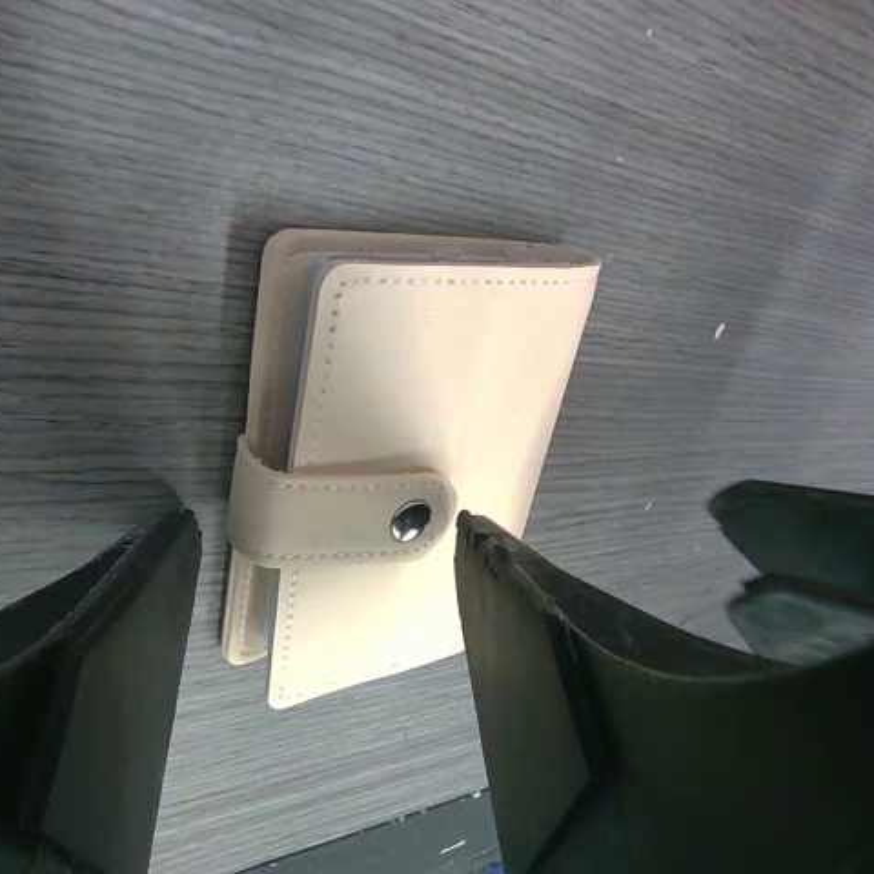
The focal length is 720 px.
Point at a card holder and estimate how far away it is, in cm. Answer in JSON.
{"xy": [412, 355], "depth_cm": 13.5}
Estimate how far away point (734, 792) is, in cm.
5.2
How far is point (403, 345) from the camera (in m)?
0.133
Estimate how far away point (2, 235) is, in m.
0.112
